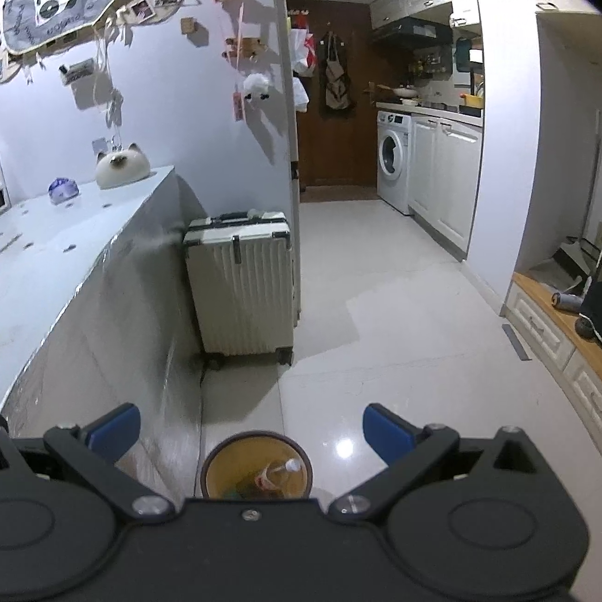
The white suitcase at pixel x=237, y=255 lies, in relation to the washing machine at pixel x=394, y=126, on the left side of it in the image.
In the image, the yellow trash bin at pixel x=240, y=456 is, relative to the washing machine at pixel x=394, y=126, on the left.
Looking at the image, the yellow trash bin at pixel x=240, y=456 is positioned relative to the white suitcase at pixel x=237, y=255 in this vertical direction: down.
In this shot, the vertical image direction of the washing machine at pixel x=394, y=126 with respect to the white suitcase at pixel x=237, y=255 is up.
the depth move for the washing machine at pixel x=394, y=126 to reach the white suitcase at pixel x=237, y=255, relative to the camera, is closer
